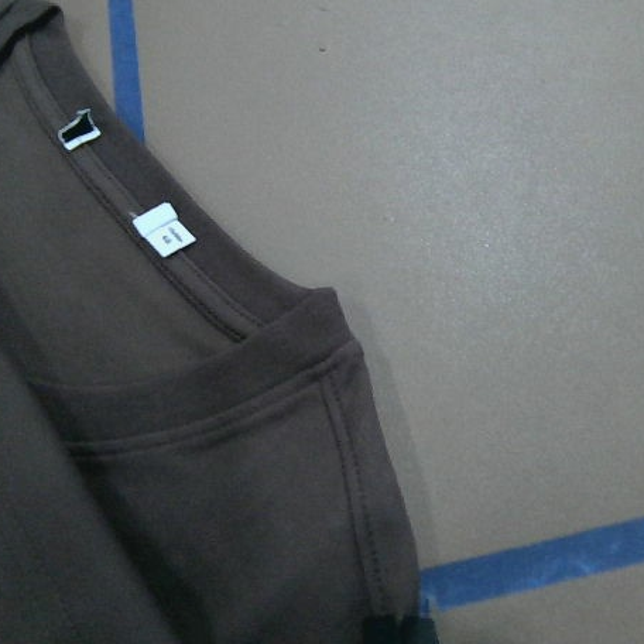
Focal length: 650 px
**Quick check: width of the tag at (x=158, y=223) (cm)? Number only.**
1.1

